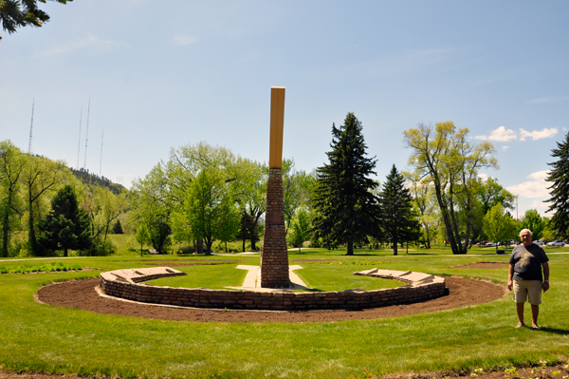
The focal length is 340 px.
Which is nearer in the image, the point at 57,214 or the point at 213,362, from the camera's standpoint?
the point at 213,362

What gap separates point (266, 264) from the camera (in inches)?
432

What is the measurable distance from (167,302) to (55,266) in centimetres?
1119

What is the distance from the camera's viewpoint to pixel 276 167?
11.5m

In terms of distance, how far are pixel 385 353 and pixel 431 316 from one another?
2.81 metres

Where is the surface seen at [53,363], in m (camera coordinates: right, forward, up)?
(-3.18, 4.72, -2.39)

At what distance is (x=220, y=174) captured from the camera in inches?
1554

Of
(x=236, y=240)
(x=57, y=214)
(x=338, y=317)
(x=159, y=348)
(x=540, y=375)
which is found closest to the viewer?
(x=540, y=375)

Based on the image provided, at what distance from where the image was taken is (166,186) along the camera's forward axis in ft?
133

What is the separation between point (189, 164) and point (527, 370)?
4032cm

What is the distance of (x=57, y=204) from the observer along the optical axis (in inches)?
1421

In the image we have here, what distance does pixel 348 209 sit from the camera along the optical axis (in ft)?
109

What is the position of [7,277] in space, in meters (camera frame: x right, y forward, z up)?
(-10.87, 13.42, -3.46)

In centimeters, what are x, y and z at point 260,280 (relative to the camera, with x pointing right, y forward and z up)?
(-82, 1167, -310)

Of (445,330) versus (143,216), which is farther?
(143,216)

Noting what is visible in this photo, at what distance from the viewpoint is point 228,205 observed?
119ft

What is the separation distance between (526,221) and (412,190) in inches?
1620

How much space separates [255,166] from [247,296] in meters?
38.5

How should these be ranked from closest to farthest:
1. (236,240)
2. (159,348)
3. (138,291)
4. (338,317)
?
(159,348), (338,317), (138,291), (236,240)

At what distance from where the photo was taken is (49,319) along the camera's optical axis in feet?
22.8

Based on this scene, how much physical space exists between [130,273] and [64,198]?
29291 mm

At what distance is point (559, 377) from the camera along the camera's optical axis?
4.21 meters
